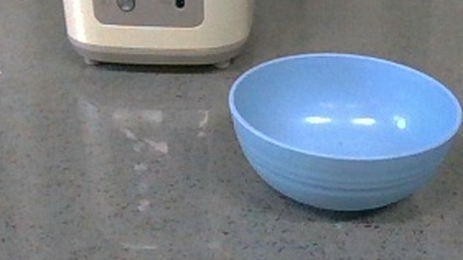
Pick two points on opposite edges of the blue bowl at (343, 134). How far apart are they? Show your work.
Physical size ≈ 12.7 cm
Edges: (236, 131), (455, 131)
Size in pixels = 455 - 236 = 219 px
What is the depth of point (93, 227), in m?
0.361
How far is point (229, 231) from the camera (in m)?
0.364
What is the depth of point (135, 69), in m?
0.545
